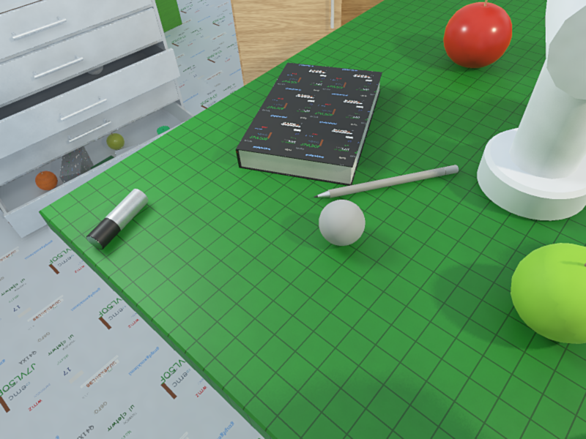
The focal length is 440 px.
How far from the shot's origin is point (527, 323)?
30.6 cm

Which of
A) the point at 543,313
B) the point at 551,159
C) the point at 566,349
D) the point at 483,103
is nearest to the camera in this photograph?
the point at 543,313

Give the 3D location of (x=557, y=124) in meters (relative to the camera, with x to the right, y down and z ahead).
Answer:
(0.207, -0.075, 0.342)

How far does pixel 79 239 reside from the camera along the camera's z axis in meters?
0.409

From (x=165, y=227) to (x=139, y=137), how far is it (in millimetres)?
1457

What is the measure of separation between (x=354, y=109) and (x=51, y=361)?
107.9cm

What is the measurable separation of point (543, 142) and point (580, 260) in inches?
4.60

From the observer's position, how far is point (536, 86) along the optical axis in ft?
1.153

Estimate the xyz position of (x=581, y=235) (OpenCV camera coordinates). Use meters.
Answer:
(0.251, 0.014, 0.380)

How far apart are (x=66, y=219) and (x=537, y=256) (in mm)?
411

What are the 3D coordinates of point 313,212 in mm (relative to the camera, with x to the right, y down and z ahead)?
(20, -7, 415)

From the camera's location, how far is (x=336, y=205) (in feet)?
1.201

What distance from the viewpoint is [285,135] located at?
455 mm

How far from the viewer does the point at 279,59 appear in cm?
157.7

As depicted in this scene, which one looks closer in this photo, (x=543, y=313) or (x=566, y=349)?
(x=543, y=313)

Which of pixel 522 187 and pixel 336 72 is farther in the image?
pixel 336 72

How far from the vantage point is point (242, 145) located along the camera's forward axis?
44.7 cm

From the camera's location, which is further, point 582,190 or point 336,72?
point 336,72

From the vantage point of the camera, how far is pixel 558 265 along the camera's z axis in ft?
0.944

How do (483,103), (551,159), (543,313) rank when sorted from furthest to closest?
(483,103) > (551,159) > (543,313)

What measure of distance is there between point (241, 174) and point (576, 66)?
11.79 inches

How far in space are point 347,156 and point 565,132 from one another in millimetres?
181

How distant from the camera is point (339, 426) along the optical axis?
28.7 cm
